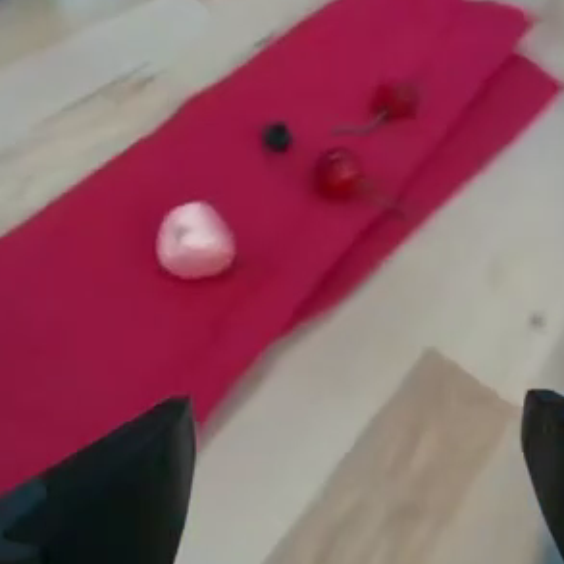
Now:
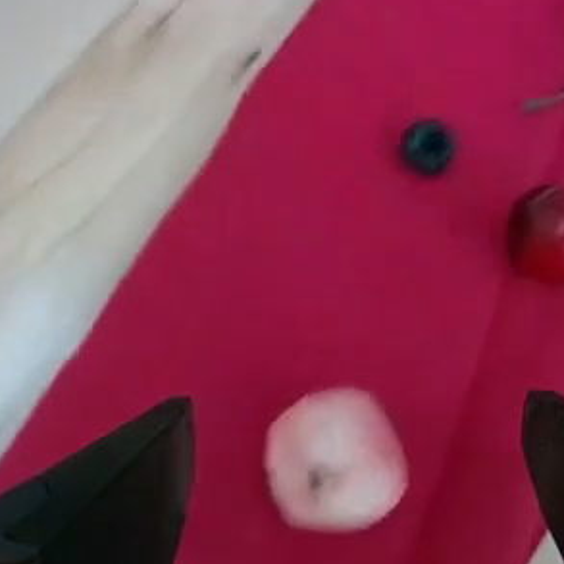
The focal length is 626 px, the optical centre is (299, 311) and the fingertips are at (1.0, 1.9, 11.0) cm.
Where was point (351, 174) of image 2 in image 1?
[233, 144]
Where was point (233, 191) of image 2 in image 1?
[167, 141]
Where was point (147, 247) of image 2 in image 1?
[116, 158]
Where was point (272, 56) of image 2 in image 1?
[200, 93]
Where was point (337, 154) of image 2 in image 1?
[228, 136]
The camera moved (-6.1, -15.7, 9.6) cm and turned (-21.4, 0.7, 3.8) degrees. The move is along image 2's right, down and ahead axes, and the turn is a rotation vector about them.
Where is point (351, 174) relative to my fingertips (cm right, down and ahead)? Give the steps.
In image 1: (233, 144)
Lens distortion: small
Without the rotation = (233, 144) rotated by (21.4, -0.7, -3.8) degrees = (189, -143)
Shift in y = -143 - 174 = -317 px
Pixels from centre = -143 - 311 = -454 px
Depth = (focal length × move down - pixels from centre × move ahead) / shift = (626 × (-15.7) - (-454) × 9.6) / (-317) = (-9828.2 - (-4358.4)) / (-317) = -5469.8 / (-317) = 17.3 cm
Right of the camera = (x - centre x) × depth / focal length = (351 - 299) × 17.3 / 626 = 1.4 cm
Down from the camera = (y - centre y) × depth / focal length = (174 - 311) × 17.3 / 626 = -3.8 cm
From the fingertips = (right, down, depth) - fingertips = (1.4, -3.8, 17.3) - (1.0, 1.9, 11.0) = (0.4, -5.7, 6.3) cm
Between the fingers? no
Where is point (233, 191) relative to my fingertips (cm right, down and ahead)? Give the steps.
In image 1: (167, 141)
Lens distortion: small
Without the rotation = (167, 141) rotated by (21.4, -0.7, -3.8) degrees = (110, -142)
Shift in y = -142 - 191 = -333 px
Pixels from centre = -142 - 311 = -453 px
Depth = (focal length × move down - pixels from centre × move ahead) / shift = (626 × (-15.7) - (-453) × 9.6) / (-333) = (-9828.2 - (-4348.8)) / (-333) = -5479.4 / (-333) = 16.5 cm
Right of the camera = (x - centre x) × depth / focal length = (233 - 299) × 16.5 / 626 = -1.7 cm
Down from the camera = (y - centre y) × depth / focal length = (191 - 311) × 16.5 / 626 = -3.2 cm
From the fingertips = (right, down, depth) - fingertips = (-1.7, -3.2, 16.5) - (1.0, 1.9, 11.0) = (-2.7, -5.1, 5.5) cm
Between the fingers? no
